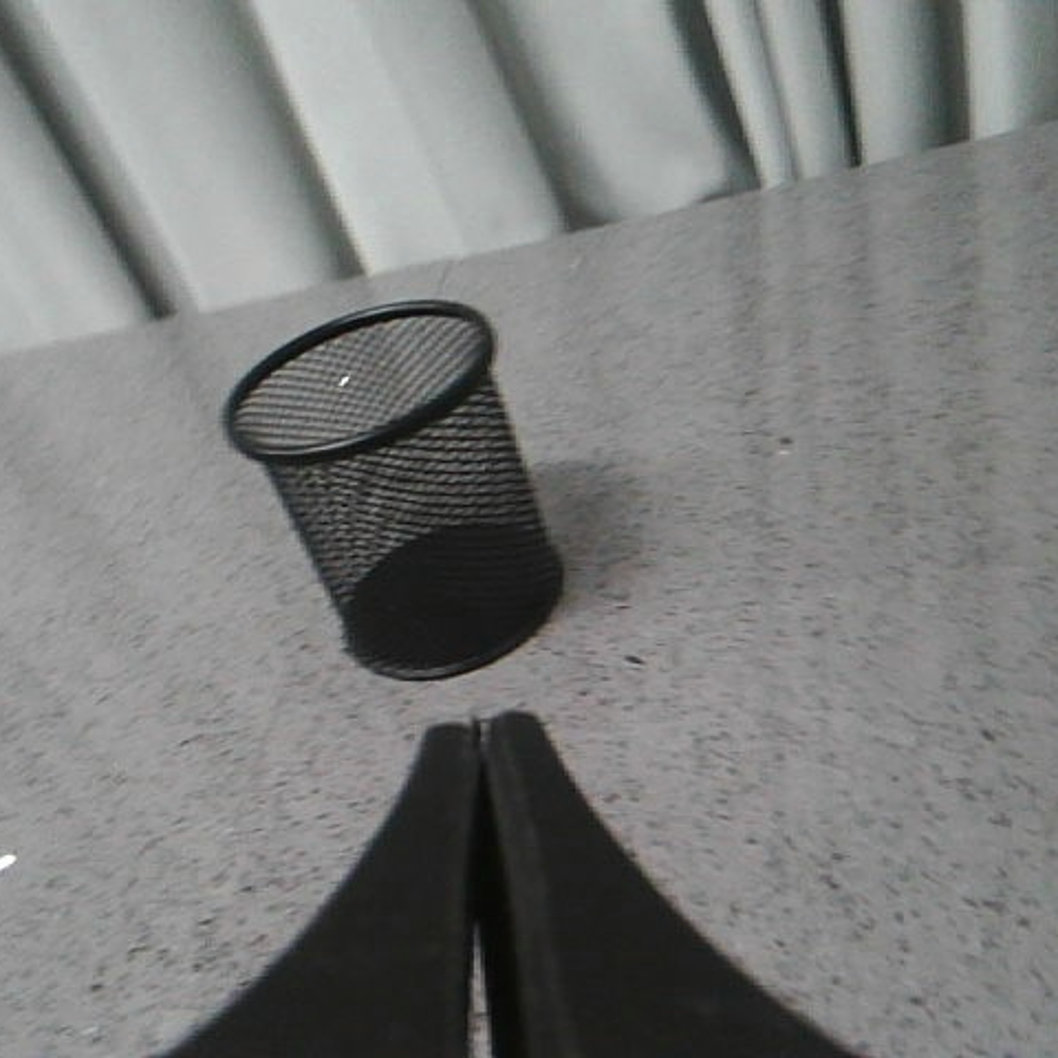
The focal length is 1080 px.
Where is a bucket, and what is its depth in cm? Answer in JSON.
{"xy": [397, 501], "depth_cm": 32.0}
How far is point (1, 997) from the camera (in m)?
0.301
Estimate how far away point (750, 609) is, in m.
0.340
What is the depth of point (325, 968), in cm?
7.0
